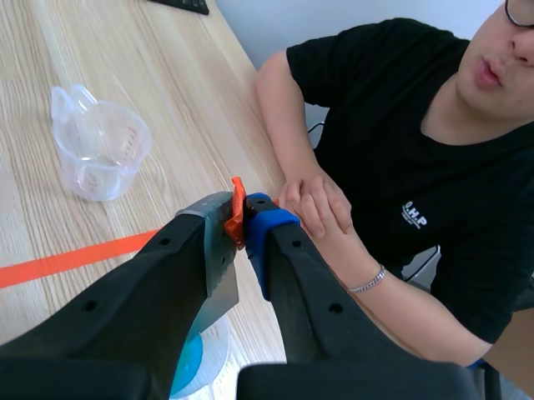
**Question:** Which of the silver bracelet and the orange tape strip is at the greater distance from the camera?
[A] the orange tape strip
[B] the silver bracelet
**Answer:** [B] the silver bracelet

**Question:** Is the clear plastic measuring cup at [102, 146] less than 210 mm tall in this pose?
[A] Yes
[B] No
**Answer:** [A] Yes

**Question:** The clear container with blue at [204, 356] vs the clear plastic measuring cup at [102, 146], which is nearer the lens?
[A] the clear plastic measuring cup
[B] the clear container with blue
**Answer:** [B] the clear container with blue

